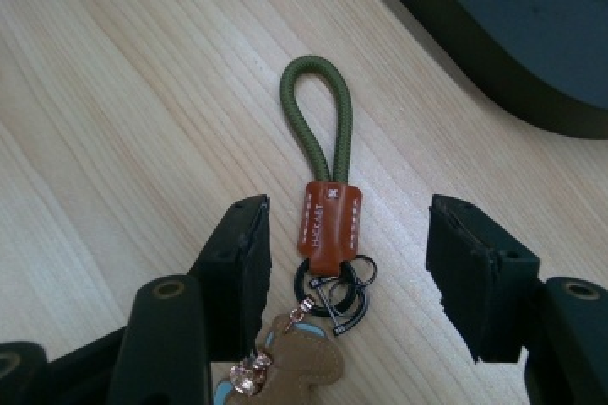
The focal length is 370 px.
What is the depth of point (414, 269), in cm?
16.6
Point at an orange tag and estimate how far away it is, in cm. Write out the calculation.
Position in the image: (328, 243)
Edges: (325, 276), (332, 183)
Size in pixels = √((332 - 325)² + (276 - 183)²) = 93 px
Real size ≈ 4.0 cm
Depth = focal length × real size / size in pixels = 370 × 4.0 / 93 = 15.9 cm
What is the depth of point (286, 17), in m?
0.19
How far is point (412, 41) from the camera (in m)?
0.18
